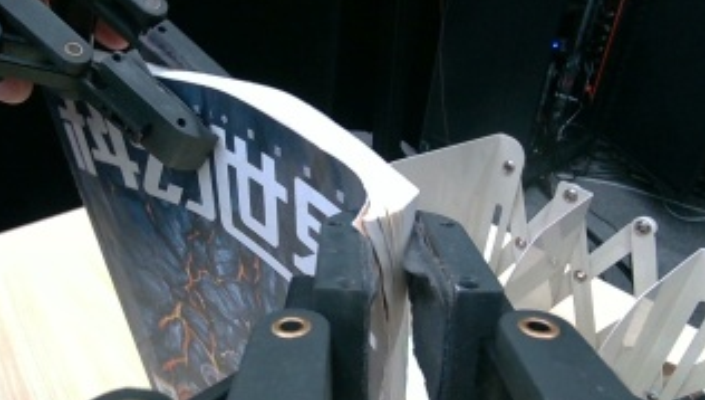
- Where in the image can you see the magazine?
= x=210, y=275
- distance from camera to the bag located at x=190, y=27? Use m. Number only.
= Not in the image.
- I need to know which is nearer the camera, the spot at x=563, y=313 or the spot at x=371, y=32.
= spot at x=563, y=313
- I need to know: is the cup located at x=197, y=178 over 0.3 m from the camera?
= Not in this picture.
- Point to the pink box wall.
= Pink box wall not visible.
